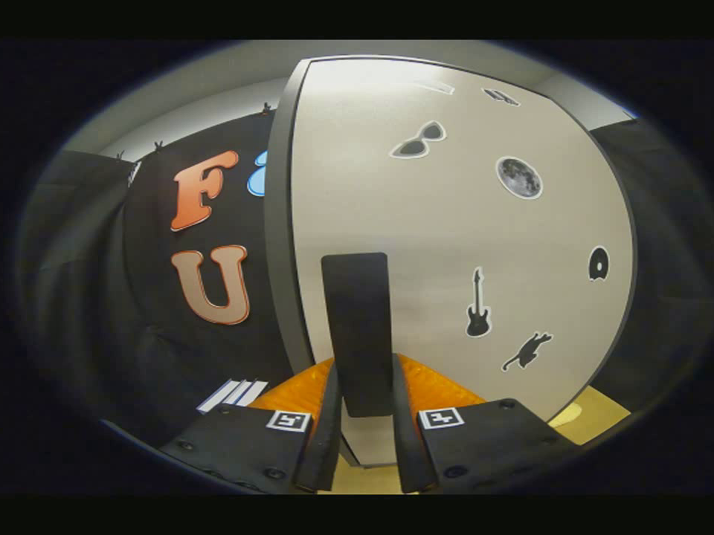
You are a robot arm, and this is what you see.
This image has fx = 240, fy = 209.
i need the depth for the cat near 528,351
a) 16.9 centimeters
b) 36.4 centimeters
a

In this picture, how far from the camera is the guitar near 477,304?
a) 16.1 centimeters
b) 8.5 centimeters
a

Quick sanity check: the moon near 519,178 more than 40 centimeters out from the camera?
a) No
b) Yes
a

